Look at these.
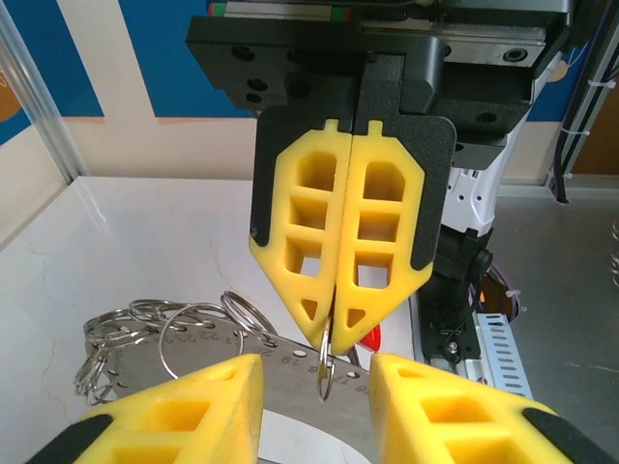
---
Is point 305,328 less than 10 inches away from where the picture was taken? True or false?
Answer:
true
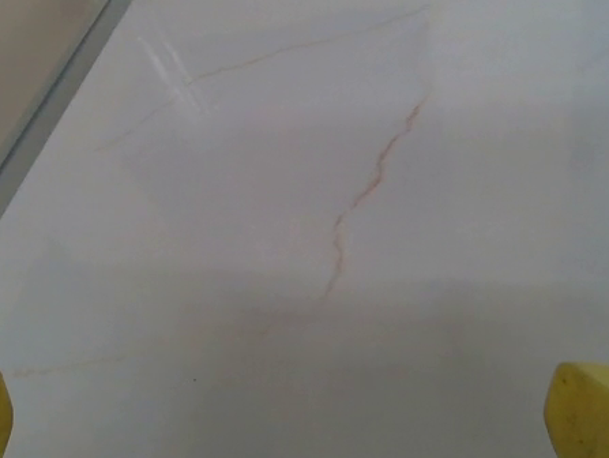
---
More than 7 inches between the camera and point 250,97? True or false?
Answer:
true
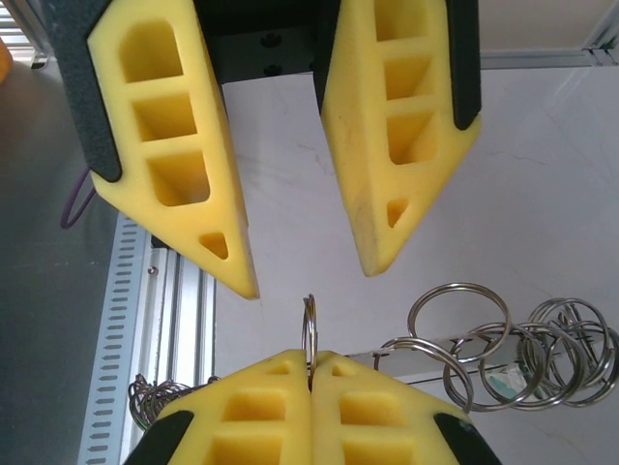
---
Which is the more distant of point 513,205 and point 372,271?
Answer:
point 513,205
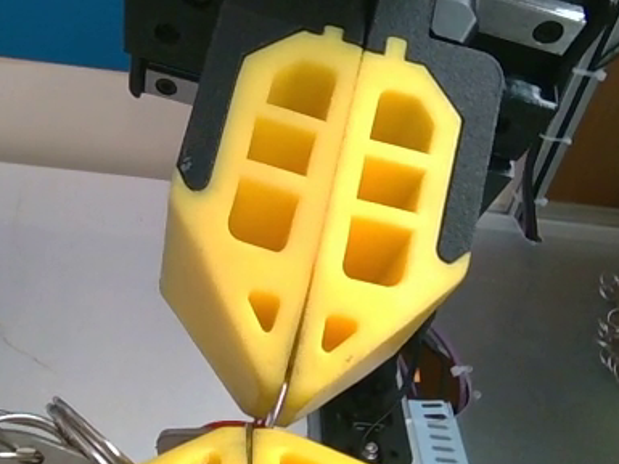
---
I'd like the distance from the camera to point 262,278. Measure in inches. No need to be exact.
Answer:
4
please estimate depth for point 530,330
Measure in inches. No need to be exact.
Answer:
27
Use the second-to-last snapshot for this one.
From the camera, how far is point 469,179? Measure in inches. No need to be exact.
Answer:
21
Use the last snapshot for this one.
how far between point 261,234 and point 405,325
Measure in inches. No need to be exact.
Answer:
1
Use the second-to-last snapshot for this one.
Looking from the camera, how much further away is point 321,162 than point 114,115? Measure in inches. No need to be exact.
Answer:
19
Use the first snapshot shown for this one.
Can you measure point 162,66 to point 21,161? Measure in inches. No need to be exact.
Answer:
14
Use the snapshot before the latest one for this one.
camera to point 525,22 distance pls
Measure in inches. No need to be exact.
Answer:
28
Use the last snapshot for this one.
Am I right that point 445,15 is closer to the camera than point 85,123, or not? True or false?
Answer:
true
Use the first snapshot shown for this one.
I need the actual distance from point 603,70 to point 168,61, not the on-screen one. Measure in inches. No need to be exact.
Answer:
29
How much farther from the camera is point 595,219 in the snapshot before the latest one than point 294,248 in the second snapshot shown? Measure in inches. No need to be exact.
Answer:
13
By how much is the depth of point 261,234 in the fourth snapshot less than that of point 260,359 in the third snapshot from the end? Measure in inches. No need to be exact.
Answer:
3
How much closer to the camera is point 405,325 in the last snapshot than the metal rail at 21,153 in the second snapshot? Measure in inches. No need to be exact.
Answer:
9
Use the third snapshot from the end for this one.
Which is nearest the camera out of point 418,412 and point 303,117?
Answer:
point 418,412
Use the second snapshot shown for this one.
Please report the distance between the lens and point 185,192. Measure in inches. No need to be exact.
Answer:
9
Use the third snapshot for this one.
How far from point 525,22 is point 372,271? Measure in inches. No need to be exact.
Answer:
33
